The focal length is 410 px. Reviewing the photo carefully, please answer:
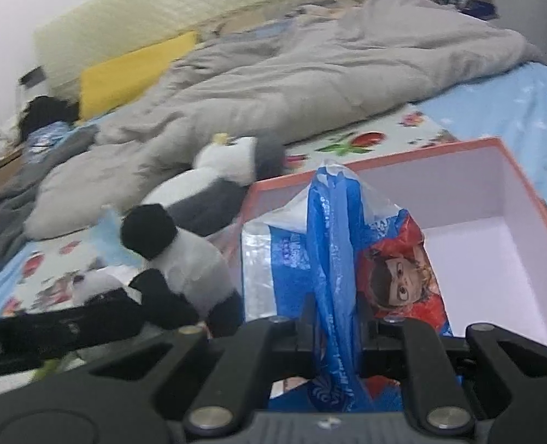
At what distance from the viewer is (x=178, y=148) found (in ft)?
2.573

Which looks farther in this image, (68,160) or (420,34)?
(68,160)

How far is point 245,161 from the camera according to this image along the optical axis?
62.9 cm

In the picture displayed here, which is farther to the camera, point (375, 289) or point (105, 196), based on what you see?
point (105, 196)

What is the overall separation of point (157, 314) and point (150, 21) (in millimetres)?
2008

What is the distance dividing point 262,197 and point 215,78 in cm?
64.3

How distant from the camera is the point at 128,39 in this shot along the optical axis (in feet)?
6.003

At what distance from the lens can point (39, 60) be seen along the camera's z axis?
6.106 ft

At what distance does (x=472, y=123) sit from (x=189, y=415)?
0.735 meters

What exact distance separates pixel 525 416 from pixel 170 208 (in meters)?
0.542

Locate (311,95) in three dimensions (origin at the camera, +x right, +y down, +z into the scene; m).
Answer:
(0.073, -0.251, 0.778)

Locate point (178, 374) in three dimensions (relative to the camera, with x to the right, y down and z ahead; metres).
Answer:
(-0.021, 0.032, 0.080)

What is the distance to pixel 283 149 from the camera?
2.196 feet

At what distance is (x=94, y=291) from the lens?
0.604 ft

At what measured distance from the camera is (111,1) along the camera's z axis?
5.664ft

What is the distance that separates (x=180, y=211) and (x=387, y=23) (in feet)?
2.945

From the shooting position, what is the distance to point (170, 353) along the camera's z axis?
87 millimetres

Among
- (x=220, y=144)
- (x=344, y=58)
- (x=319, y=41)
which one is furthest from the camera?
(x=319, y=41)

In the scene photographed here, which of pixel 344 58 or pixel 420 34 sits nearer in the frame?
pixel 344 58

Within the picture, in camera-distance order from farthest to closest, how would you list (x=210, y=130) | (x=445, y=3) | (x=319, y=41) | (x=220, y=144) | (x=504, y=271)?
(x=445, y=3) → (x=319, y=41) → (x=210, y=130) → (x=220, y=144) → (x=504, y=271)

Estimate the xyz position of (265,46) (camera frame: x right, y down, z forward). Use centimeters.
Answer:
(-3.5, -51.6, 112.4)

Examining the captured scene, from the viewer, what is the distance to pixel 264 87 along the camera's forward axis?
84.6cm

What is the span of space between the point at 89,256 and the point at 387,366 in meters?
0.740
